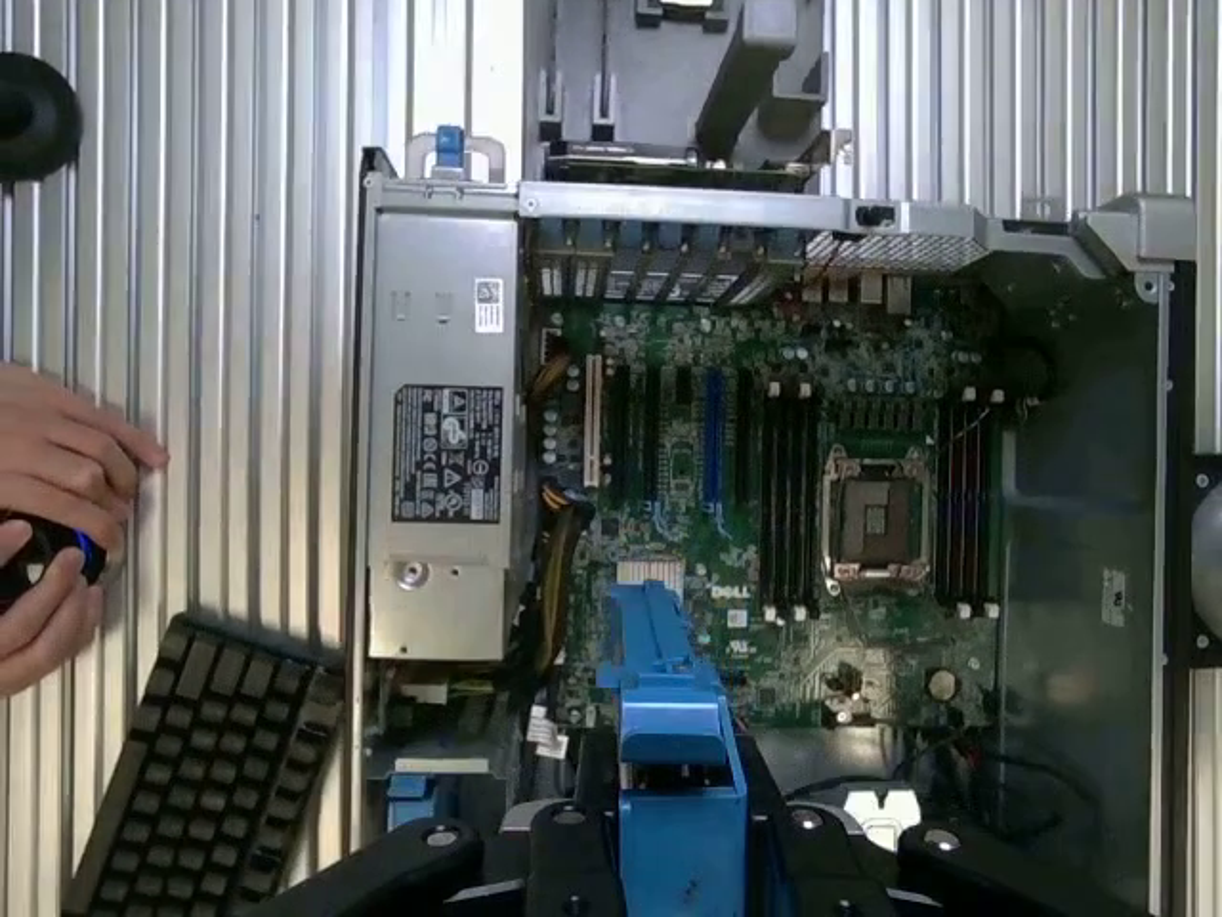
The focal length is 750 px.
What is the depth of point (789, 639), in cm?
51.1
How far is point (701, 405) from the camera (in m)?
0.51
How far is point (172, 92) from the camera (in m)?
0.50
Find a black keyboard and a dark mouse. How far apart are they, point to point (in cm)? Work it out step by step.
Black keyboard: pixel (203, 767), depth ≈ 46.7 cm
Dark mouse: pixel (42, 556), depth ≈ 46.8 cm
Gap in the image plane ≈ 16.7 cm
Depth gap = 46.8 - 46.7 = 0.1 cm
Total distance = √(gap in the image plane² + depth gap²) = √(16.7² + 0.1²) = 16.7 cm
